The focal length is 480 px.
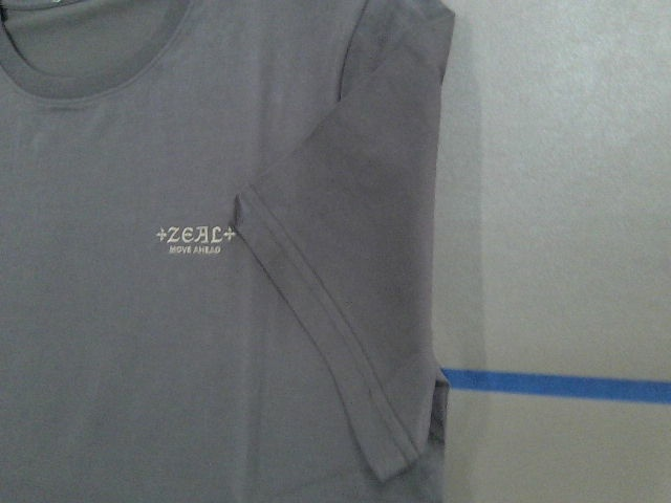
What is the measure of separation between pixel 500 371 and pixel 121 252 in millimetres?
237

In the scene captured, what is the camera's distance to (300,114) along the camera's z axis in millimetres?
286

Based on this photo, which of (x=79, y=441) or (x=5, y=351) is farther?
(x=5, y=351)

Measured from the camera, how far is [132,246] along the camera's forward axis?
1.012 feet

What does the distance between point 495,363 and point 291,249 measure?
12.3 cm

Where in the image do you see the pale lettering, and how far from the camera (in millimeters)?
[194,236], 296 millimeters

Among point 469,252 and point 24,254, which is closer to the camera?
point 469,252

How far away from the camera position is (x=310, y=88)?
286mm

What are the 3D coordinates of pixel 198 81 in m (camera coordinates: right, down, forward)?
(-0.088, -0.108, 0.311)

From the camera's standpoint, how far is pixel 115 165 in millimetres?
322

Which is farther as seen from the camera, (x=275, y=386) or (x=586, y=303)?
(x=275, y=386)

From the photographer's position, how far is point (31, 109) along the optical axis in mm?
352

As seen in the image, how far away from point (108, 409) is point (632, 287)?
298mm

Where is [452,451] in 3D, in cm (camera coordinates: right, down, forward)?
(5.7, 9.9, 23.7)

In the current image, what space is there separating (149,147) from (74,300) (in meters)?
0.111

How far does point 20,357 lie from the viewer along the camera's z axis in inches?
12.76

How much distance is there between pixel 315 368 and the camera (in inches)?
10.33

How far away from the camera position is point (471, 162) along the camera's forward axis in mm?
253
